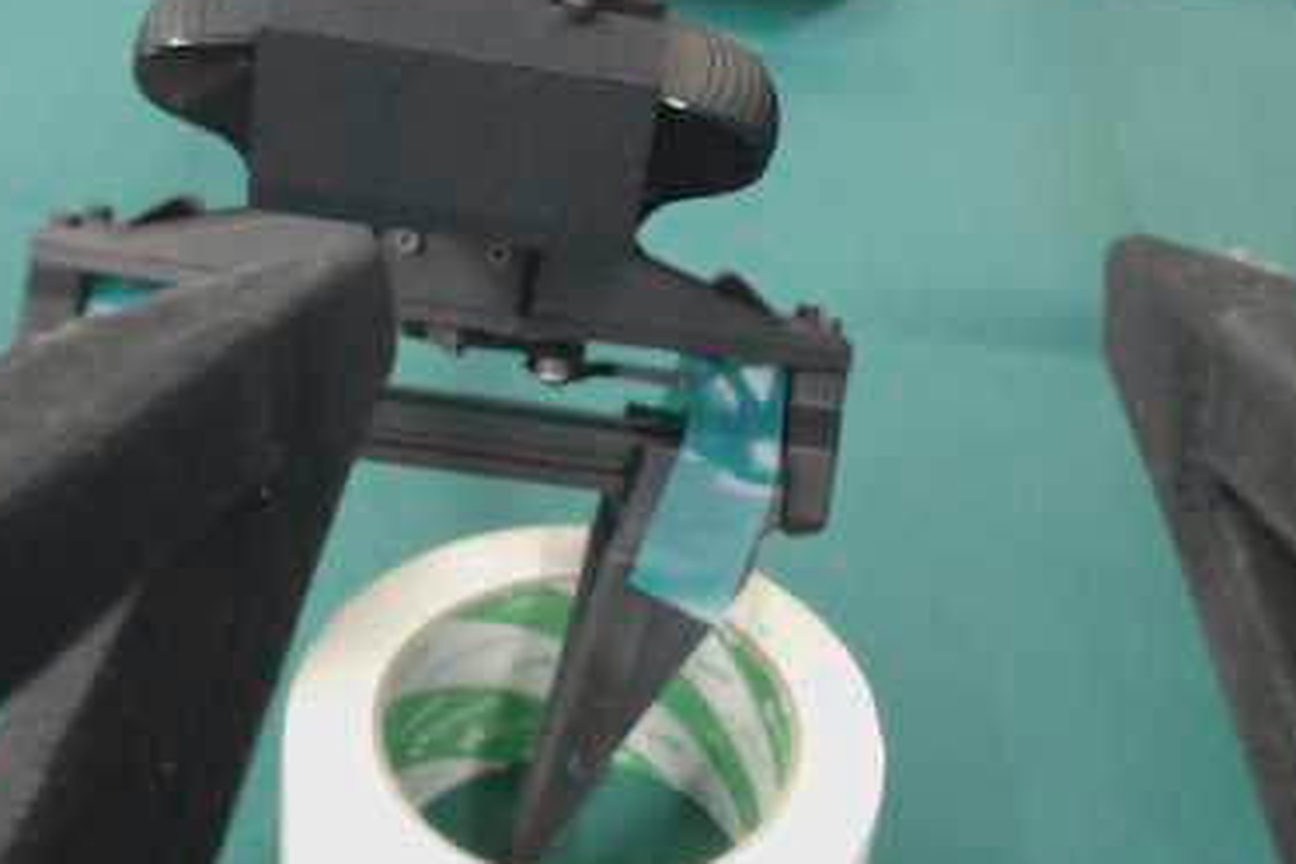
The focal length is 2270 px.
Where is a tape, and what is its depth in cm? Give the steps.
Position in the image: (423, 684)
Endpoints: (287, 738), (879, 738)
Apparent span = 879 - 287 = 592 px
True span ≈ 9.9 cm
Depth = focal length · true span / apparent span = 2270 · 9.9 / 592 = 38.0 cm
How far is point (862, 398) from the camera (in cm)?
57.3
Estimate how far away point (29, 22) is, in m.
0.68
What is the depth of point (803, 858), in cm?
36.1
